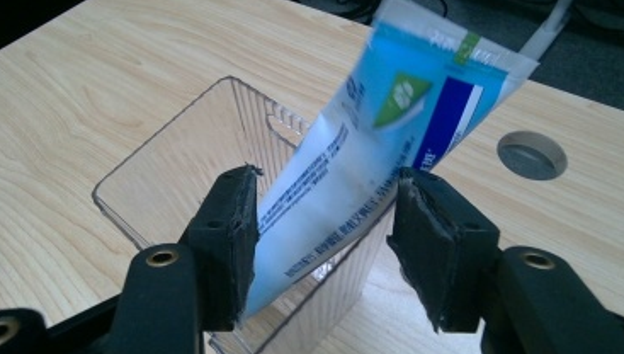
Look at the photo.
Q: Where in the image do you see any box wall, and how far from the camera (in centimetres)?
A: <167, 162>, 18.6 centimetres
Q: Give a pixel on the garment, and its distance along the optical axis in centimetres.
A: This photo doesn't show any garment.
Q: Find the tube and give the pixel.
A: <380, 150>
